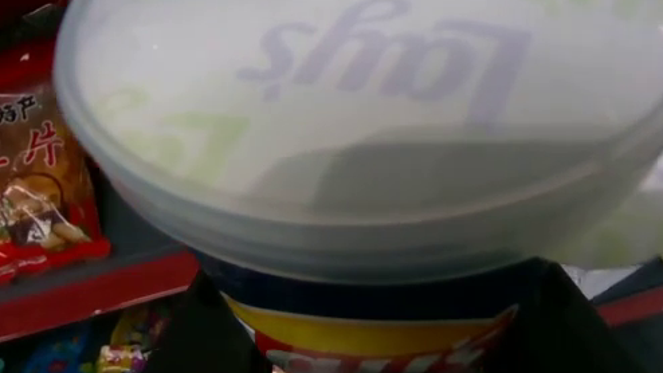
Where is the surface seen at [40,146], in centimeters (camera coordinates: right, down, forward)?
(-29.9, -4.1, 45.1)

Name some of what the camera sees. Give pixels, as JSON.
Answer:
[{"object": "navy chip can", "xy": [363, 325]}]

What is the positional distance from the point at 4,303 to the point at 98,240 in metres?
0.109

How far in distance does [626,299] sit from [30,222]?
2.794 feet

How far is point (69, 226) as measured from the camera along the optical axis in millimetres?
428

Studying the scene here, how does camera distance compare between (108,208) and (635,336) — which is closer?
(108,208)

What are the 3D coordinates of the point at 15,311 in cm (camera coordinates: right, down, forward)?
(-31.1, 12.4, 42.8)

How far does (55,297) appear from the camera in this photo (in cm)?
42.3

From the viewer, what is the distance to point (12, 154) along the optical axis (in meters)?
0.447

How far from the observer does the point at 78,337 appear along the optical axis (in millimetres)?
861

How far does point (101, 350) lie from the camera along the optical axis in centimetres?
81.7

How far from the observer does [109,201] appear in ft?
1.608

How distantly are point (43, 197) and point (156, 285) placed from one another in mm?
143

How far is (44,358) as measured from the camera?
84.2cm

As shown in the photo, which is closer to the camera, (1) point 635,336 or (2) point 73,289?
(2) point 73,289

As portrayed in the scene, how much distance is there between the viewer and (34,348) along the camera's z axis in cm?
86.2

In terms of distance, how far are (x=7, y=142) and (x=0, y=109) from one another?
0.153 ft
